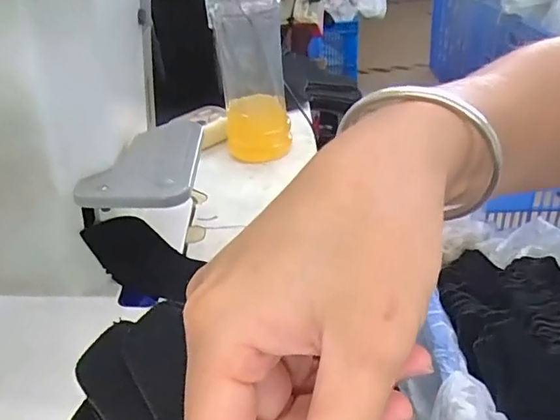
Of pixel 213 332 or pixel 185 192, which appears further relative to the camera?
pixel 185 192

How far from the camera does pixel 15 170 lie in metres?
0.30

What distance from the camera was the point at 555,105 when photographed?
25.6 centimetres

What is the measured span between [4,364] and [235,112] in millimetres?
301

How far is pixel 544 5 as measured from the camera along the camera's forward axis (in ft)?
6.35

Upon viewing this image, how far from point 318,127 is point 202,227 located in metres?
0.48

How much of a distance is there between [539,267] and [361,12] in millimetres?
1878

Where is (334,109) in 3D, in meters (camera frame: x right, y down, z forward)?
(0.084, -0.154, 0.781)

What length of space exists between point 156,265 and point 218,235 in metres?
0.06

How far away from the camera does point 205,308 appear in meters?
0.13

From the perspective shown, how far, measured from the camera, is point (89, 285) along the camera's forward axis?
36.1 cm

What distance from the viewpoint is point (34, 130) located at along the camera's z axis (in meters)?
0.29

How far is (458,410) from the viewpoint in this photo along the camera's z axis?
1.537 feet

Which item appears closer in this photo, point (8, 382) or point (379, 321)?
point (379, 321)

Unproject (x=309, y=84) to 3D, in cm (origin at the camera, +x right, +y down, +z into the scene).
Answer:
(4.4, -18.7, 75.6)

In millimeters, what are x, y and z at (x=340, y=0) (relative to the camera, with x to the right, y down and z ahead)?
(270, -940, 2276)

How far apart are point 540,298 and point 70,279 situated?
68.2cm

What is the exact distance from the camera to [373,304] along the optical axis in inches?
5.15

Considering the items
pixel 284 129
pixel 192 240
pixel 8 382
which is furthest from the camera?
pixel 284 129

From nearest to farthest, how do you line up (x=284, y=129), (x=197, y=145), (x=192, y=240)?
1. (x=197, y=145)
2. (x=192, y=240)
3. (x=284, y=129)

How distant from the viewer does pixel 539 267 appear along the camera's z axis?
832mm

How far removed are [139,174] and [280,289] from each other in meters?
0.22
